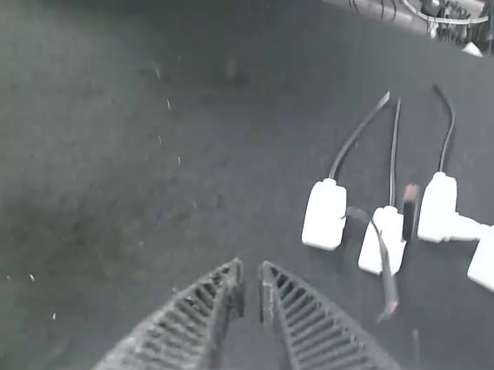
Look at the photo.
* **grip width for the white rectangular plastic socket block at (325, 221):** 3.2 cm
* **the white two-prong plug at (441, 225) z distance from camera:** 32.7 cm
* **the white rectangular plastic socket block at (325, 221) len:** 6.0 cm
